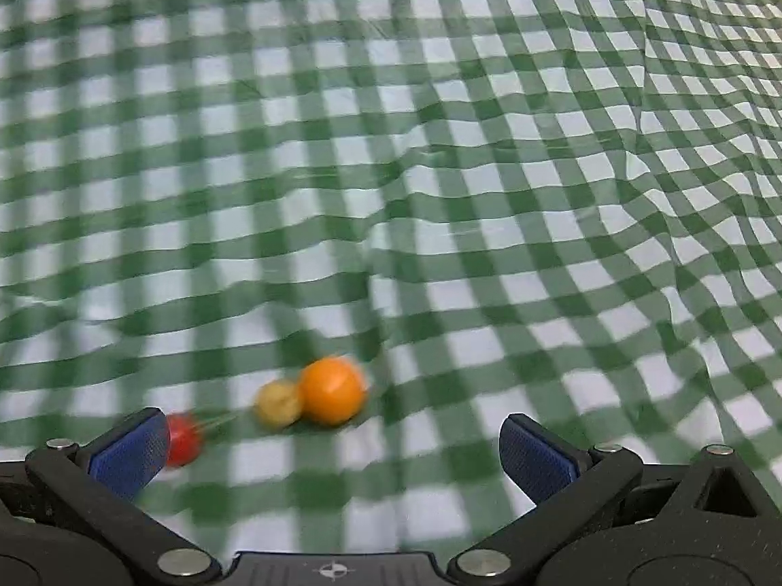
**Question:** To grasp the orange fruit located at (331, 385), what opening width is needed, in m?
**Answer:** About 0.035 m.

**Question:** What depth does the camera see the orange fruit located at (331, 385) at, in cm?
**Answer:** About 28.3 cm.

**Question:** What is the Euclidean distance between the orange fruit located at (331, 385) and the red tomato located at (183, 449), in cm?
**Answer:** About 9.0 cm.

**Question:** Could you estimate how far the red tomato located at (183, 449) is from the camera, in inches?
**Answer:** About 10.2 in.

